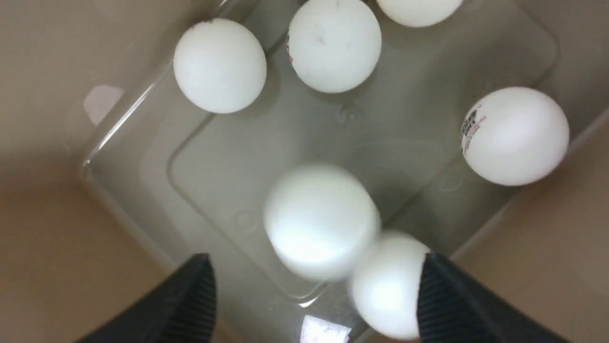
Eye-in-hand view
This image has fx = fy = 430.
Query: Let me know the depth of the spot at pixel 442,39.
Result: 7.7 inches
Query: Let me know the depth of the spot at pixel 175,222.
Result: 8.7 inches
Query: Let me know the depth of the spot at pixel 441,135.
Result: 7.8 inches
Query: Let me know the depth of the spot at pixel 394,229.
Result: 8.0 inches
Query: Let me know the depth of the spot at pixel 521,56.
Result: 7.6 inches
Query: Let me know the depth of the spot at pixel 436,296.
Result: 4.0 inches
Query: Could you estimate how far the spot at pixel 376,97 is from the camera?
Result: 8.0 inches
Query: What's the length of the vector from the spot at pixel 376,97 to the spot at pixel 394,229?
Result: 2.5 inches
